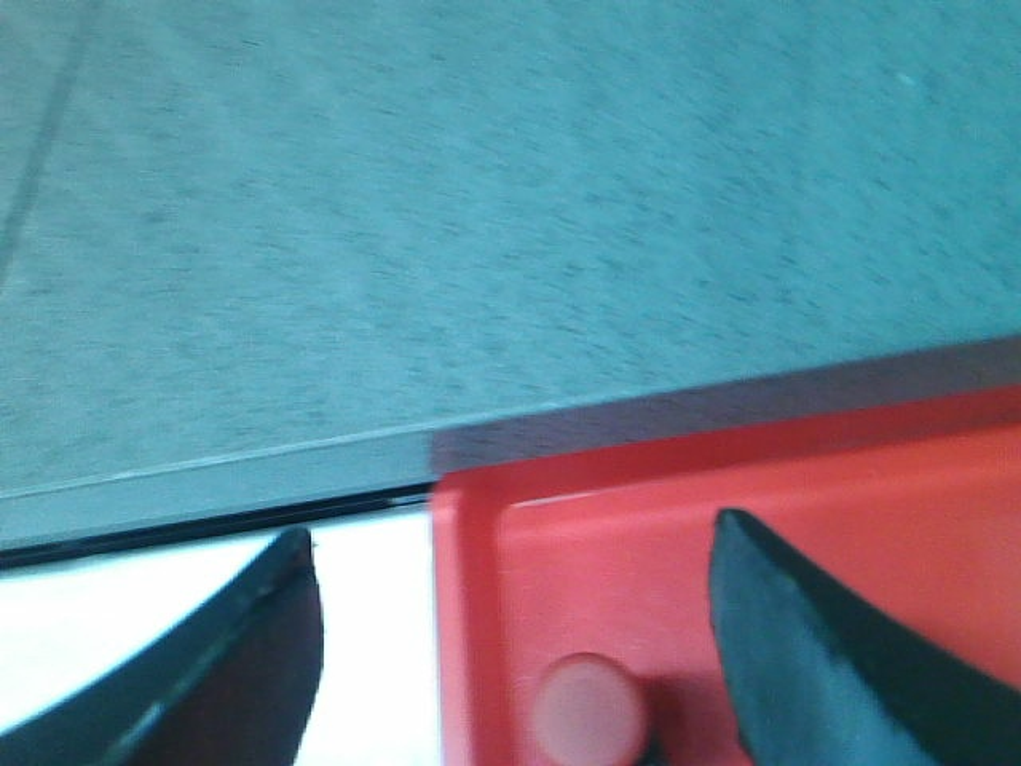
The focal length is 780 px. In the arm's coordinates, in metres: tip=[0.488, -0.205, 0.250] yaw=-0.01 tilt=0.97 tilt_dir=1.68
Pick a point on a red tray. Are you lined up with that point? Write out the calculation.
Red tray: pixel (568, 554)
Spot straight below the gripper: (614, 749)
Gap right in the image ≈ -0.019 m
Gap up in the image ≈ 0.090 m
Image right, in the arm's axes = (cos(yaw), sin(yaw)) = (cos(-0.01), sin(-0.01)) = (1.000, -0.010)
Image up, in the arm's axes = (-sin(yaw), cos(yaw)) = (0.010, 1.000)
Move = gap right · image right + gap up · image up = -0.019 · (1.000, -0.010) + 0.090 · (0.010, 1.000) = (-0.018, 0.090) m
New position = tip + move = (0.488, -0.205) + (-0.018, 0.090) = (0.470, -0.115) m
Distance to move = √((-0.018)² + 0.090²) = 0.092 m
Lined up (within 0.02 m)? 0.092 ≥ 0.02, so no
